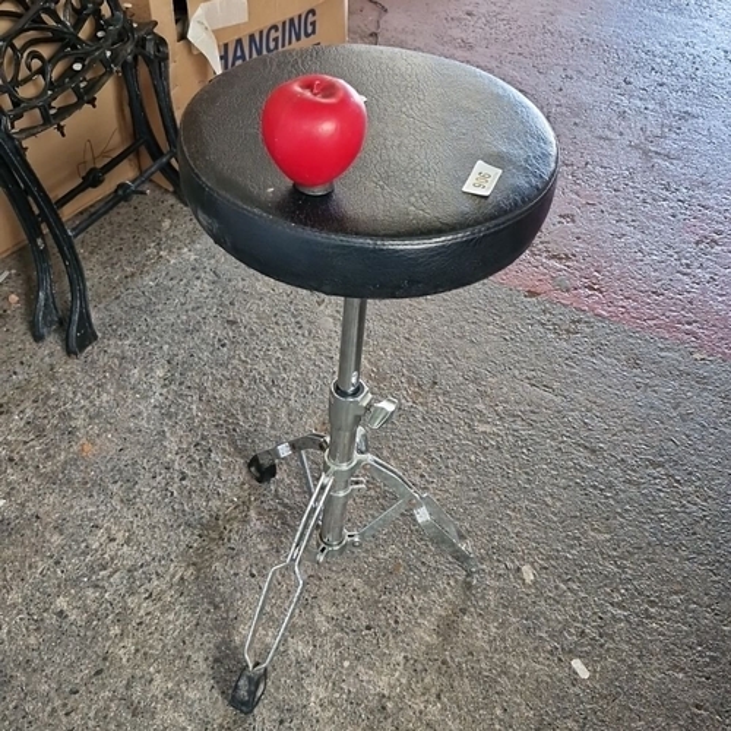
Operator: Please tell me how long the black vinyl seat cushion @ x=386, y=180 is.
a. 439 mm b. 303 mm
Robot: b
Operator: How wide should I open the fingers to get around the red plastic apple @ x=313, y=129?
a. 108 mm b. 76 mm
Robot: b
